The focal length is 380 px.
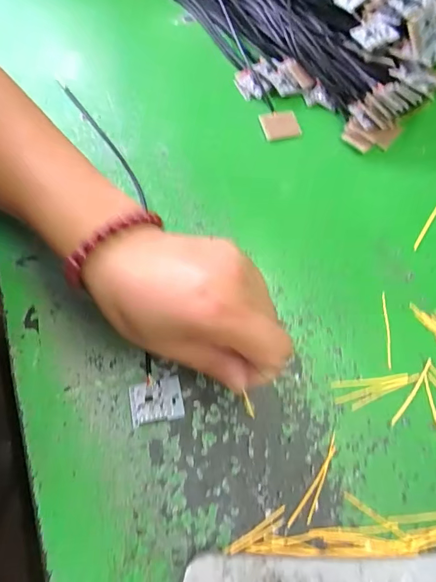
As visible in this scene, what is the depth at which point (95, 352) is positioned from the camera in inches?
9.71

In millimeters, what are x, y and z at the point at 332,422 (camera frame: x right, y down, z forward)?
(73, 84, 239)

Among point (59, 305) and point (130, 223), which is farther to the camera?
point (59, 305)

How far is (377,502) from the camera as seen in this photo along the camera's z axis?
224 mm

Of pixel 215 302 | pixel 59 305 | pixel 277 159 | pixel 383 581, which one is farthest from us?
pixel 277 159

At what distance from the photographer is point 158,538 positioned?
0.698 feet

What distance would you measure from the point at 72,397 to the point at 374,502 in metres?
0.19

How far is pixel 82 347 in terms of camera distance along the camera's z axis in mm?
249

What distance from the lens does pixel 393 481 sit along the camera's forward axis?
0.752 ft

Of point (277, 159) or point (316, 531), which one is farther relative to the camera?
point (277, 159)

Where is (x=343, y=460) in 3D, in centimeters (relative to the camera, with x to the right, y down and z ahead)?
(7.7, 10.4, 23.1)

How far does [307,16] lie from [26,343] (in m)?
0.38

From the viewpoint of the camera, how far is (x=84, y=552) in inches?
8.20

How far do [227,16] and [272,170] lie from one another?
17.7 cm

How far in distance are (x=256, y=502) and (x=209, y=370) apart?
0.288 feet

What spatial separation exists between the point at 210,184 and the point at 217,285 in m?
0.20

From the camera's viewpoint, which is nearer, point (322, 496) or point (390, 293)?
point (322, 496)

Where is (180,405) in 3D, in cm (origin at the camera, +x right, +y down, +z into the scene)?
(-2.3, 7.2, 23.7)

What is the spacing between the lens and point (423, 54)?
30.9 cm

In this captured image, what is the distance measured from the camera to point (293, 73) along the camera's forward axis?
1.109ft

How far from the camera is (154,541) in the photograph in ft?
0.70

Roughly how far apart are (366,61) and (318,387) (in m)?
0.28

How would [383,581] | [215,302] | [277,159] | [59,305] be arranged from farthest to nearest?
[277,159]
[59,305]
[383,581]
[215,302]
